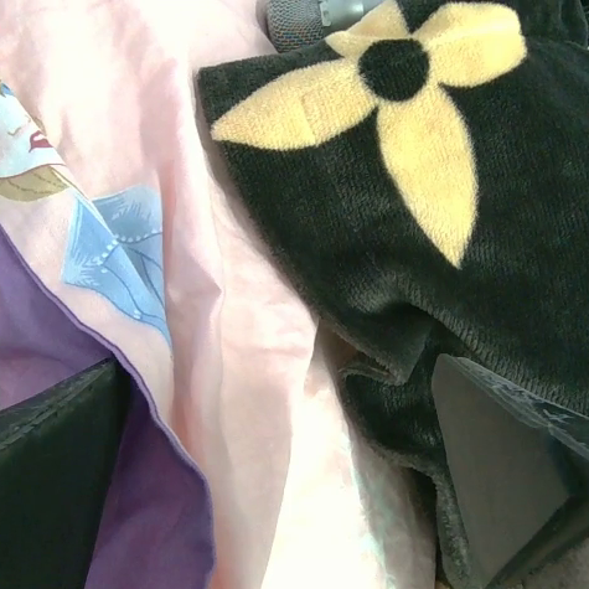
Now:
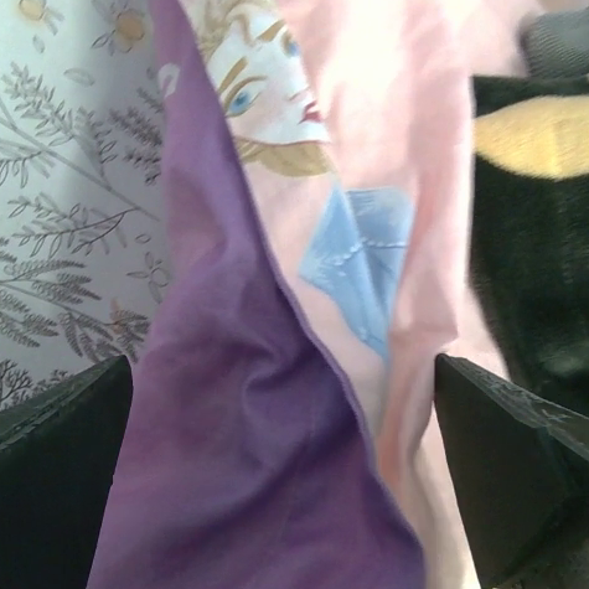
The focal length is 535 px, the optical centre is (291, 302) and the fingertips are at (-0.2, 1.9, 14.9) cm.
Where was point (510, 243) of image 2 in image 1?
[294, 212]
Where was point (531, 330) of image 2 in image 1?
[336, 282]
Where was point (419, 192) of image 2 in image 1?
[161, 182]
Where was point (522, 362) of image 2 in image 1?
[336, 311]
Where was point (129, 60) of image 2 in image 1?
out of view
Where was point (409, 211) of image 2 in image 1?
[157, 201]
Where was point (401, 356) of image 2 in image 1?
[179, 326]
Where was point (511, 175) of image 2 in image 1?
[276, 153]
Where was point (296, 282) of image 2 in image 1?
[61, 288]
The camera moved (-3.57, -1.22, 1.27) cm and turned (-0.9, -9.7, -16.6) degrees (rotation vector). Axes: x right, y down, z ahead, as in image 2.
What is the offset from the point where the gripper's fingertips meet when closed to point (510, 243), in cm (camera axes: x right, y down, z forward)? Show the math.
Match in image 1: (294, 212)
Lens distortion: small
With the camera's turn undone = (294, 212) rotated by (0.9, 9.7, 16.6) degrees = (412, 220)
Parallax in x = 412 − 510 = -98 px
Pixels from centre = 412 − 291 = 121 px
Depth = (focal length × move right − pixels from centre × move ahead) / parallax = (535 × (-3.57) − 121 × 1.27) / (-98) = (-1909.95 − 153.67) / (-98) = -2063.62 / (-98) = 21.1 cm
Right of the camera = (x − centre x) × depth / focal length = (510 − 291) × 21.1 / 535 = 8.6 cm
Down from the camera = (y − centre y) × depth / focal length = (243 − 302) × 21.1 / 535 = -2.3 cm
Offset = (right, down, depth) − fingertips = (8.6, -2.3, 21.1) − (-0.2, 1.9, 14.9) = (8.8, -4.2, 6.2) cm
Between the fingers? no
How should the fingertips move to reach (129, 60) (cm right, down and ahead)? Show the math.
Match in image 1: out of view, so can't triangulate
Estimated depth ≈ 23.4 cm
Right of the camera ≈ -7.2 cm
Down from the camera ≈ -10.7 cm
Offset = (right, down, depth) − fingertips = (-7.2, -10.7, 23.4) − (-0.2, 1.9, 14.9) = (-7.0, -12.6, 8.5) cm
Between the fingers? no
